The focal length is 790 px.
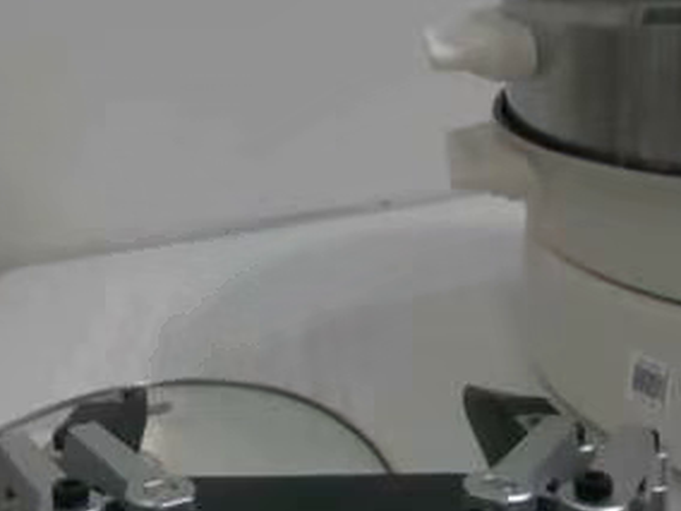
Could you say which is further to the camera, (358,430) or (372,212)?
(372,212)

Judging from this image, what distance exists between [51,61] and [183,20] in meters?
0.120

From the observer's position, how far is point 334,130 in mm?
692

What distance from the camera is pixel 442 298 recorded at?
21.88 inches

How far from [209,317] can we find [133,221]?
0.187 metres

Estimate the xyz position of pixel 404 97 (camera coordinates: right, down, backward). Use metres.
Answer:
(0.053, -0.137, -0.685)

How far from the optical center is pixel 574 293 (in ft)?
1.213

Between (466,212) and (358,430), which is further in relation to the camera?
(466,212)

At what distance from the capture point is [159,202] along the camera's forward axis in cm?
70.6

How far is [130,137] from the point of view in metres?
0.680

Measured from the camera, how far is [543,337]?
412 mm

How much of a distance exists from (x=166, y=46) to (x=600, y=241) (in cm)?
43.7

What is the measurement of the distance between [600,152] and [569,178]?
20mm

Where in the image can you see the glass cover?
(272,418)

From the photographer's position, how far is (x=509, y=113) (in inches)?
15.24

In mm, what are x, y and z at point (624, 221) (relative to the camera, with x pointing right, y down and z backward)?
(113, -14, -328)

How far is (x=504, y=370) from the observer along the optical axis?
1.535ft

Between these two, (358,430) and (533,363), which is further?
(533,363)
